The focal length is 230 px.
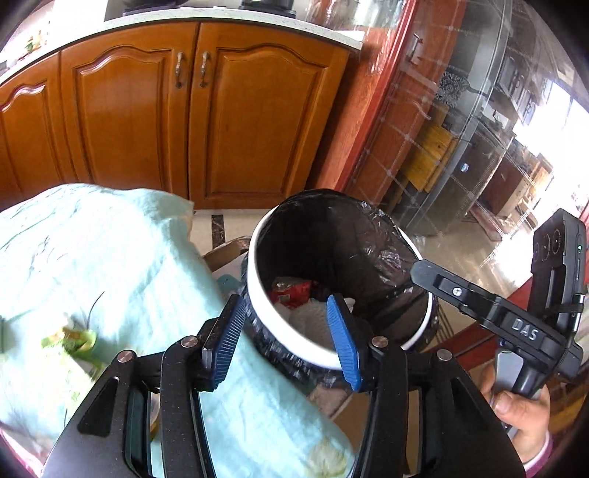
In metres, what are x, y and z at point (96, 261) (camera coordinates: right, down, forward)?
(-0.194, 0.021, 0.177)

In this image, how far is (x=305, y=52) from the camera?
0.485 m

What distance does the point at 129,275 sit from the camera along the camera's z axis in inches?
7.05

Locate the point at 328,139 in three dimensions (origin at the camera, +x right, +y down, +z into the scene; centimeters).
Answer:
(17.2, -38.7, 78.6)

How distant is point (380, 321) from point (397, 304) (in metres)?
0.032

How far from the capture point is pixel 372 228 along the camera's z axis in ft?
0.903

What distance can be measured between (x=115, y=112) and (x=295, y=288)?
70.4 cm

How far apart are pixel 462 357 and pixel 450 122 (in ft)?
3.133

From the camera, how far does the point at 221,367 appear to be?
0.240ft

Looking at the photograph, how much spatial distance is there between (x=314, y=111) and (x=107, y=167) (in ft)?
2.395

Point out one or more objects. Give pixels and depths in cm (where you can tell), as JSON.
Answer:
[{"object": "pale green tablecloth", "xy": [110, 257], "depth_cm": 18.6}, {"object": "green wrapper", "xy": [74, 336]}, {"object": "white bin", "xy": [265, 313], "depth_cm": 17.3}, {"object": "glass door", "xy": [459, 146]}, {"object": "red wrapper", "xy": [294, 294], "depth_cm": 34.4}]

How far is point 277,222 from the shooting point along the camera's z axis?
242 millimetres

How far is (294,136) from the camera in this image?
71.5cm

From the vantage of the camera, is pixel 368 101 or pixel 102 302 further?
pixel 368 101

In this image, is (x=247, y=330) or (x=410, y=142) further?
(x=410, y=142)

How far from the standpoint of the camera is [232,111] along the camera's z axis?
59.4 cm

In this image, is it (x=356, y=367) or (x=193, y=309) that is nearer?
(x=356, y=367)

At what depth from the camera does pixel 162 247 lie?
206mm
